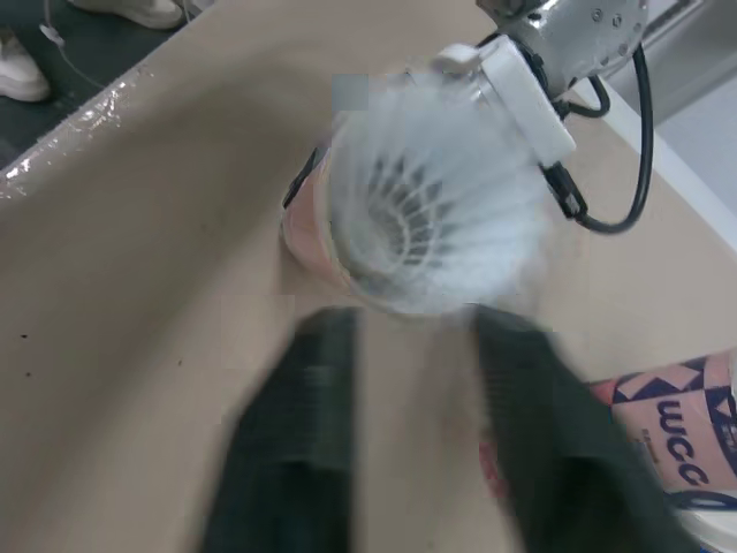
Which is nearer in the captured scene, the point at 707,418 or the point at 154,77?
the point at 707,418

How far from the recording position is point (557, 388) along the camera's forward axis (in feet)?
0.22

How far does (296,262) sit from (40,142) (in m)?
0.13

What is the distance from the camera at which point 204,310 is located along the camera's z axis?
21.0cm

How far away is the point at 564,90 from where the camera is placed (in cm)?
22.2

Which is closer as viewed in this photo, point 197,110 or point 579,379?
point 579,379

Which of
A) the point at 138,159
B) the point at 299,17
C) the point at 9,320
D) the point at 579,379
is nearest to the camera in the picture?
the point at 579,379

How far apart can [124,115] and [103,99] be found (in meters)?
0.01

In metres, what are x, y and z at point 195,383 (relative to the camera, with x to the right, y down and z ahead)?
(-0.076, 0.046, 0.195)

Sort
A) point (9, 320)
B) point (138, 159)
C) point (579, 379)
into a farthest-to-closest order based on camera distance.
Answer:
point (138, 159)
point (9, 320)
point (579, 379)

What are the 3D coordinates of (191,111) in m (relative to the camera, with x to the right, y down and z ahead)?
(-0.100, -0.092, 0.249)

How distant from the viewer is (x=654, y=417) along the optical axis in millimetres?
197

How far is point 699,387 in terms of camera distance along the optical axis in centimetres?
19.0

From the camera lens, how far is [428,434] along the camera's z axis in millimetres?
253

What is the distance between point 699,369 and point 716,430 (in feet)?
0.10

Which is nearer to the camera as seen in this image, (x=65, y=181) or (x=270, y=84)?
(x=65, y=181)

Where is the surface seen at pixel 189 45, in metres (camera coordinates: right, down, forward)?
(-0.108, -0.138, 0.266)

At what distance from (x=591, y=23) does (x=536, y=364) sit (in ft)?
0.69

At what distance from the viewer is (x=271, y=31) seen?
30.9 centimetres

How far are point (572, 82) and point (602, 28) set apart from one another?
1.03 inches

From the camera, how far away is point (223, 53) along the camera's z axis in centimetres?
27.8

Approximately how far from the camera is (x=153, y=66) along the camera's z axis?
0.25 m

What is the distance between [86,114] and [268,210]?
98 mm
